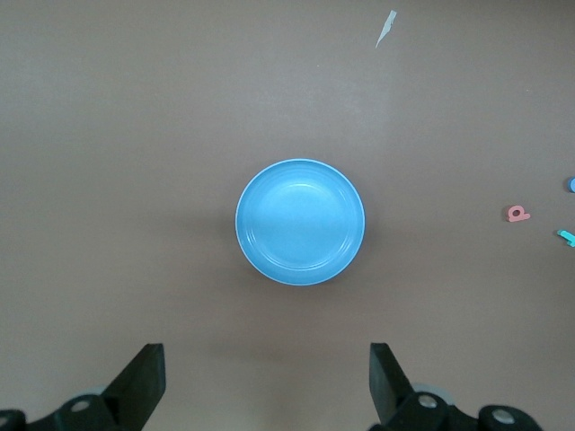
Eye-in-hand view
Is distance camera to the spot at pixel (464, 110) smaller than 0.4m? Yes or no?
No
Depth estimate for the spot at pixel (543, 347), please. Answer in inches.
22.8in
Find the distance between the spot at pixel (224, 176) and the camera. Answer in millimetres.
545mm
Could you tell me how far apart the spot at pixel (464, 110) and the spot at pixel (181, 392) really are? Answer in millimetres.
664mm
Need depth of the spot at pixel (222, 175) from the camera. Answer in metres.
0.545m
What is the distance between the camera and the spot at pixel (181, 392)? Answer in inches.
24.4in
